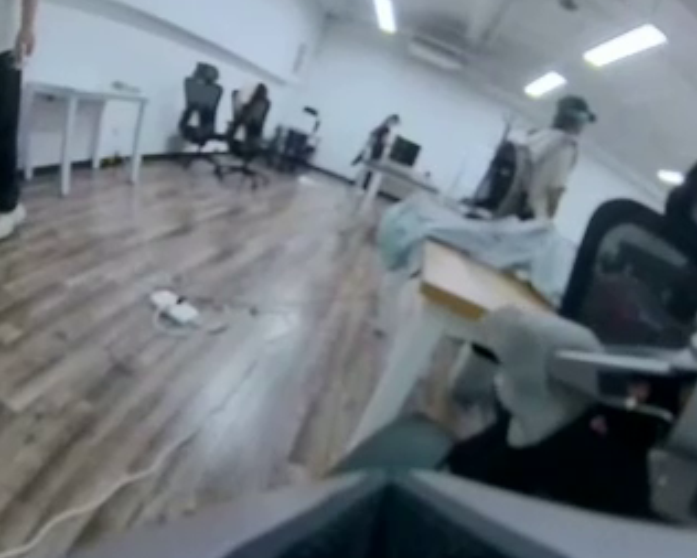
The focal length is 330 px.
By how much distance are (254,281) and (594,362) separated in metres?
1.818

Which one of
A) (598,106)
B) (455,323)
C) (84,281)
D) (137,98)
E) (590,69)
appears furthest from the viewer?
(598,106)

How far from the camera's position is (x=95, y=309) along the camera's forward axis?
3.984ft

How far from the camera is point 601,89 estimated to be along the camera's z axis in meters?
3.846

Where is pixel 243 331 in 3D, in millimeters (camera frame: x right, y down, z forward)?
(-464, 229, 1428)

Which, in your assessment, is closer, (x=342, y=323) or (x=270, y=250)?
(x=342, y=323)

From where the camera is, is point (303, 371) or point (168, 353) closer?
point (168, 353)

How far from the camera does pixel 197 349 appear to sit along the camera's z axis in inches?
48.62

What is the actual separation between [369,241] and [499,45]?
4162 mm

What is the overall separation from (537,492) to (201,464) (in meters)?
0.851

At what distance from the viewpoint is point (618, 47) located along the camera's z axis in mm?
2222

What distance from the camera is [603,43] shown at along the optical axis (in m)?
2.351

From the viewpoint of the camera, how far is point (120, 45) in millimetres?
2309

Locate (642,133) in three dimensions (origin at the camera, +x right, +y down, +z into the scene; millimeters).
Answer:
(4700, -2523, 4024)

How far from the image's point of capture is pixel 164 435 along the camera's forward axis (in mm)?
862

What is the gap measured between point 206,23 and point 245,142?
1.401 meters

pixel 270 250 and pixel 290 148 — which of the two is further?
pixel 290 148

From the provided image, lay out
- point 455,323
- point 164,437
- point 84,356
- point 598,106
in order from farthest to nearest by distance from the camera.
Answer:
1. point 598,106
2. point 84,356
3. point 164,437
4. point 455,323

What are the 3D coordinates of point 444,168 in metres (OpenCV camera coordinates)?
(1.596, -1.899, 5.374)

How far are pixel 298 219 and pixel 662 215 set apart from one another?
2993mm

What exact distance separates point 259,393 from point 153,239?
4.384ft

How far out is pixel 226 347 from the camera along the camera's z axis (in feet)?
4.267

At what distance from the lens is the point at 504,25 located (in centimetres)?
385.4
